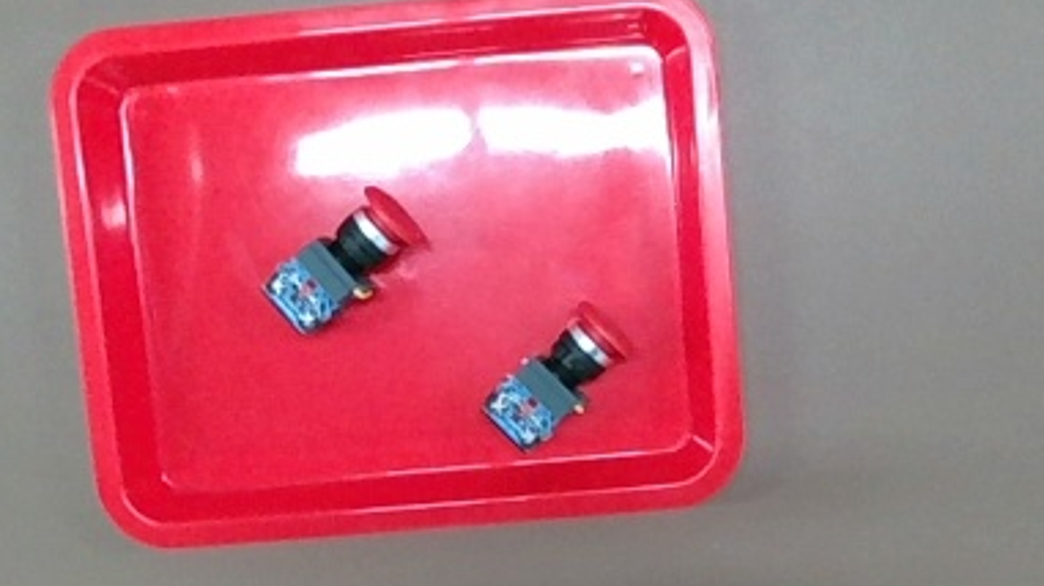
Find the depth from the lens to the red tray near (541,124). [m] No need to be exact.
0.55 m

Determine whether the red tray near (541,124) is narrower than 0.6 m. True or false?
true

